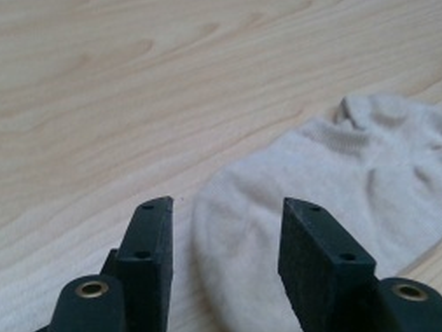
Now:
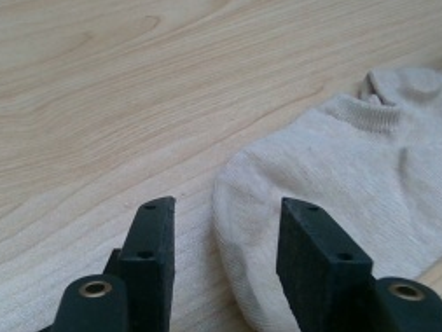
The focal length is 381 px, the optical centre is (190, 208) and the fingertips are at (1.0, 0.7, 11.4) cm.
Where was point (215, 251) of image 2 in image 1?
[194, 262]
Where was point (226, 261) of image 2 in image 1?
[203, 271]
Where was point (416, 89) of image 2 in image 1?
[386, 115]
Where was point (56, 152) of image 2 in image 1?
[52, 168]
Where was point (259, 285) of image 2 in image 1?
[234, 293]
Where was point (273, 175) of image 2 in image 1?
[251, 193]
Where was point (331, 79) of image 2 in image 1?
[309, 103]
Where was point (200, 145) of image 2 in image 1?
[185, 164]
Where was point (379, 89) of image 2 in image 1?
[352, 114]
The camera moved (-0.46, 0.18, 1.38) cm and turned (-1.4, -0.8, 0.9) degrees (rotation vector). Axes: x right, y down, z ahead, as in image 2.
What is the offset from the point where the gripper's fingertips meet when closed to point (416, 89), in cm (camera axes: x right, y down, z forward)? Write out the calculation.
Match in image 1: (386, 115)
Lens distortion: small
Without the rotation = (386, 115) rotated by (1.4, 0.8, -0.9) degrees = (392, 101)
Shift in x = 392 - 416 = -24 px
Pixels from centre = 392 - 190 = 202 px
Depth = (focal length * move right - pixels from centre * move ahead) / shift = (381 * (-0.46) - 202 * 1.38) / (-24) = (-175.26 - 278.76) / (-24) = -454.02 / (-24) = 18.9 cm
Right of the camera = (x - centre x) * depth / focal length = (416 - 190) * 18.9 / 381 = 11.2 cm
Down from the camera = (y - centre y) * depth / focal length = (89 - 208) * 18.9 / 381 = -5.9 cm
Offset = (right, down, depth) - fingertips = (11.2, -5.9, 18.9) - (1.0, 0.7, 11.4) = (10.2, -6.6, 7.5) cm
Between the fingers? no
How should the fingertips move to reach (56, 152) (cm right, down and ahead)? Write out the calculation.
Match in image 1: (52, 168)
Lens distortion: small
Without the rotation = (52, 168) rotated by (1.4, 0.8, -0.9) degrees = (57, 161)
Shift in y = 161 - 152 = 9 px, too small to triangulate
Estimated depth: about 16.6 cm
Right of the camera = (x - centre x) * depth / focal length = (56 - 190) * 16.6 / 381 = -5.8 cm
Down from the camera = (y - centre y) * depth / focal length = (152 - 208) * 16.6 / 381 = -2.4 cm
Offset = (right, down, depth) - fingertips = (-5.8, -2.4, 16.6) - (1.0, 0.7, 11.4) = (-6.8, -3.1, 5.2) cm
Between the fingers? no
